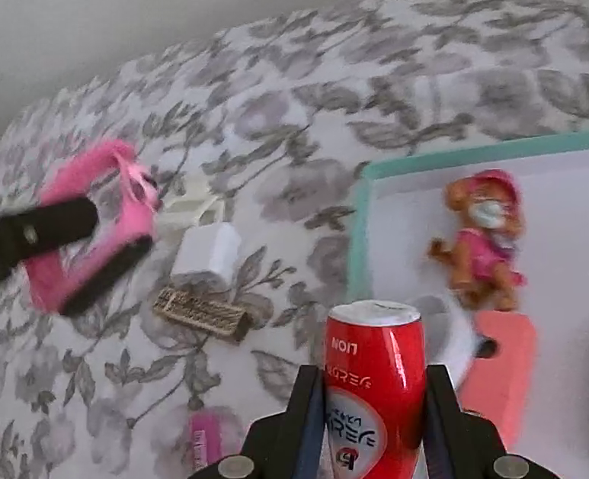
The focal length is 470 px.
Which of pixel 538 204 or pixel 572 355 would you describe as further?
pixel 538 204

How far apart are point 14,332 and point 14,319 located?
1.8cm

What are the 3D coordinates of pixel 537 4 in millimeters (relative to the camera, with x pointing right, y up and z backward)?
(224, 230, -366)

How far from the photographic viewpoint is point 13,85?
0.840 m

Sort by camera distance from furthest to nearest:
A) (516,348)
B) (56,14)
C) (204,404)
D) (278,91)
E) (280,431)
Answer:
(56,14) > (278,91) > (204,404) > (516,348) > (280,431)

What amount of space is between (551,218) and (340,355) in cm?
20.6

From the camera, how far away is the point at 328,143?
367mm

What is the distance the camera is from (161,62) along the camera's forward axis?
618mm

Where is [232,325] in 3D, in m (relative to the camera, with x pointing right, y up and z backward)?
(-0.040, -0.054, -0.294)

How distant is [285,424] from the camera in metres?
0.090

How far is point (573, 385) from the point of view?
7.63 inches

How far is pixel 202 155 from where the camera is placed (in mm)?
425

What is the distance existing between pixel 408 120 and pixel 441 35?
119 mm

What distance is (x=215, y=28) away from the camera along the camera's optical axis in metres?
0.615

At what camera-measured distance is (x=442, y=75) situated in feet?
1.122

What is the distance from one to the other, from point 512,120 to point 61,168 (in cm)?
54.8

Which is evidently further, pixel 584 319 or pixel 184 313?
pixel 184 313

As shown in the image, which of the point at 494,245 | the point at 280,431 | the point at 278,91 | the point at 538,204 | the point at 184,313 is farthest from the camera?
the point at 278,91

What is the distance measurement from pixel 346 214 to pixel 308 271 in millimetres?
47

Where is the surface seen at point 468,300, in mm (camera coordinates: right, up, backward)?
(92, -33, -237)

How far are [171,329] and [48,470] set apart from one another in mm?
167

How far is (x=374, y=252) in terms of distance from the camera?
28.9cm
